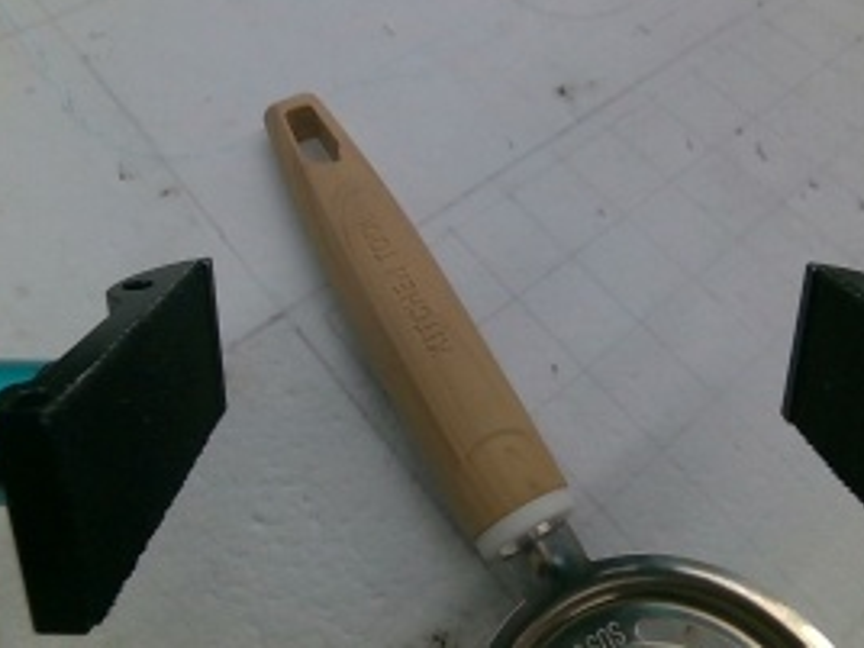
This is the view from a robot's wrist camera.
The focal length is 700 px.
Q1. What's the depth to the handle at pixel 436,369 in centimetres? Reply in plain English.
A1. Roughly 13.9 cm from the viewpoint.

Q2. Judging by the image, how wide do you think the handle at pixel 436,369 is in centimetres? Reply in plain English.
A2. Approximately 2.2 cm.

